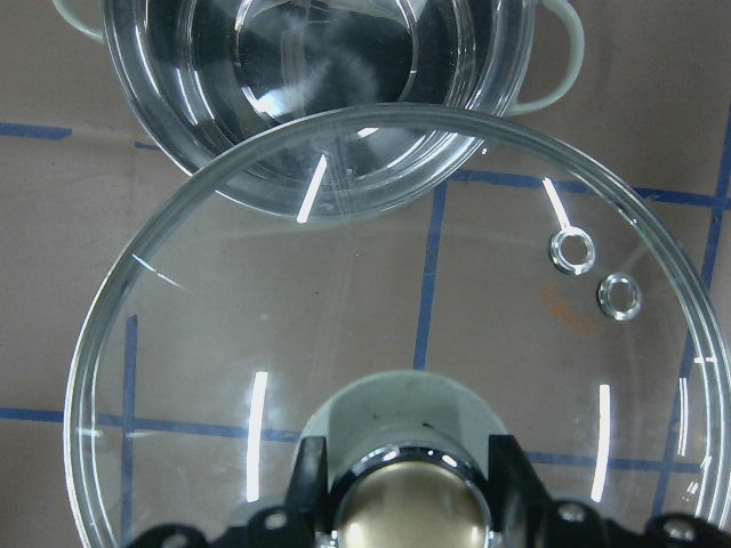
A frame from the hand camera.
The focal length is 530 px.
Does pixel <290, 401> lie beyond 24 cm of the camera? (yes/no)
Yes.
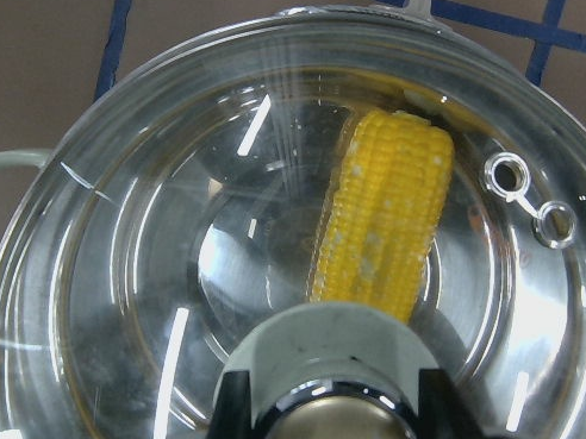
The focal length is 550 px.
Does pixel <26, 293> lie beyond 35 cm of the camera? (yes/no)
No.
